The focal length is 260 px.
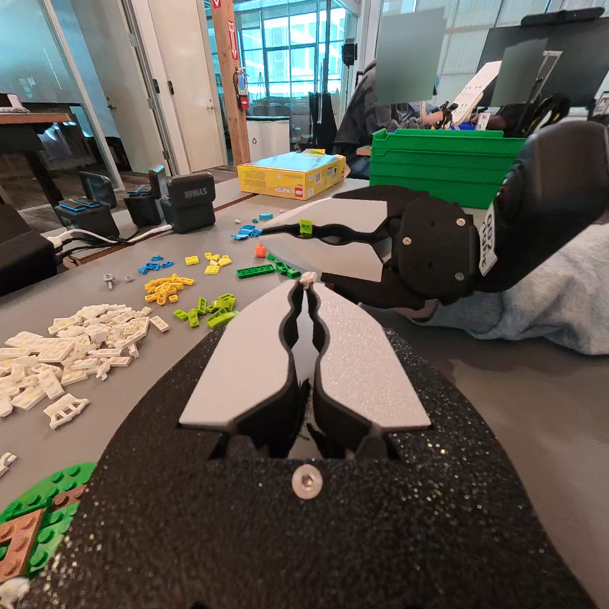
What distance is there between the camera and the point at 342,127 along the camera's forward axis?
6.141 ft

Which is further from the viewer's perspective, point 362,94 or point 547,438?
point 362,94

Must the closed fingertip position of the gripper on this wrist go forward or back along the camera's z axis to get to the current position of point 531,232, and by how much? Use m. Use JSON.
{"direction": "back", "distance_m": 0.032}

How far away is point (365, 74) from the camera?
5.445ft

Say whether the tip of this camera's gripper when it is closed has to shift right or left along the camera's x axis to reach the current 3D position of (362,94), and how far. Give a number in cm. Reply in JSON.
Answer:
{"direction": "right", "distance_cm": 38.2}

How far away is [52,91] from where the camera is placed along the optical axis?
8.890 feet

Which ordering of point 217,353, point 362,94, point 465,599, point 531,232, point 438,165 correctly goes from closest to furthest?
point 465,599 → point 217,353 → point 531,232 → point 438,165 → point 362,94

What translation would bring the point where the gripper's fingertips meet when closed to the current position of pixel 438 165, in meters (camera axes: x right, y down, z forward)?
(0.275, -0.274, 0.380)

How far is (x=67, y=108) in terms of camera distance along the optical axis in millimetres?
2907

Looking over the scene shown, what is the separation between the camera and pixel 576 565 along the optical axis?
0.390 feet

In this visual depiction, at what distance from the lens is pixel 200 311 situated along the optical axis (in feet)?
0.852

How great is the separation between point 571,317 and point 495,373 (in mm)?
69

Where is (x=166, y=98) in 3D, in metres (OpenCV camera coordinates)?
(-1.963, -2.925, 3.622)

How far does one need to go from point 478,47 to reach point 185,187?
7046 mm

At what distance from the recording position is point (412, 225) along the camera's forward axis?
7.01 inches

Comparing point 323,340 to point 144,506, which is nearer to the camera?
point 144,506

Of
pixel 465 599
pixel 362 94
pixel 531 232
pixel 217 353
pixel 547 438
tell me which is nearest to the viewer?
pixel 465 599

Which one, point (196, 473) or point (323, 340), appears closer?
point (196, 473)

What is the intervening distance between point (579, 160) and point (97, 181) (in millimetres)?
540

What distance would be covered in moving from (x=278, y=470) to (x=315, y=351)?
17.4cm

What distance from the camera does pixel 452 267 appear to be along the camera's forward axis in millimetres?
173

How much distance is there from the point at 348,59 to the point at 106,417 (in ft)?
20.149

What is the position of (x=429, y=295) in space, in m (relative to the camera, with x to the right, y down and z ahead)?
(0.083, -0.006, 0.170)

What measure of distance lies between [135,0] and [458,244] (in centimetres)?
502.8

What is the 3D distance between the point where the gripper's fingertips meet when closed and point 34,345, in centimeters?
25.1

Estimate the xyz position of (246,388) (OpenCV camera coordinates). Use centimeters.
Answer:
(-1.6, 2.4, 7.2)

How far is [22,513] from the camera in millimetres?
127
